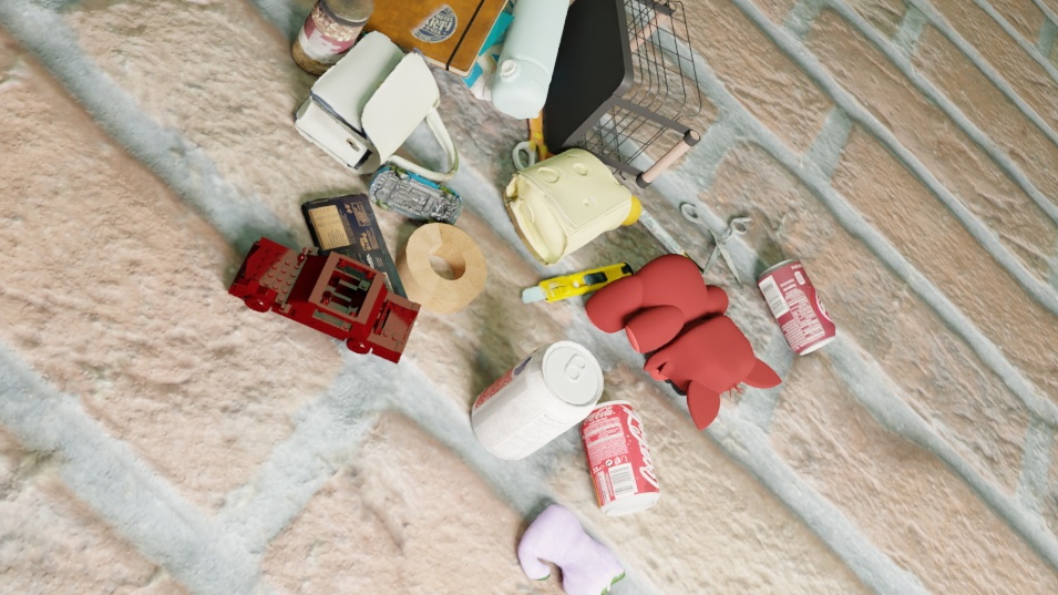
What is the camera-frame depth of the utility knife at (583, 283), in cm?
117.3
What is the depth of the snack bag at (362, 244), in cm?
102.3
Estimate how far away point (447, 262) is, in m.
1.056
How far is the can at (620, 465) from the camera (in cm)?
104.3
